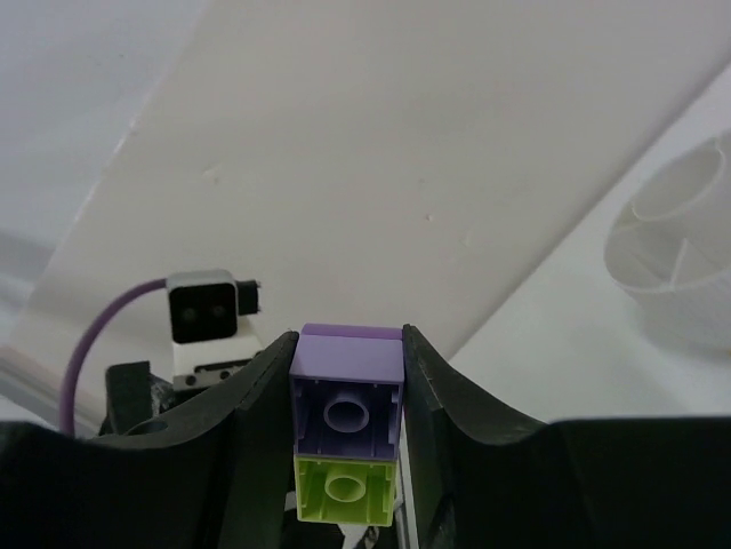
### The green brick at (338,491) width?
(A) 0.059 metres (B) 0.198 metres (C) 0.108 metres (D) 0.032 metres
(D)

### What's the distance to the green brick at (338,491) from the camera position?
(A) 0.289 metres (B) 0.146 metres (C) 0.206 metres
(B)

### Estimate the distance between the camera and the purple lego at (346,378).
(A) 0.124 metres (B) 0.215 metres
(A)

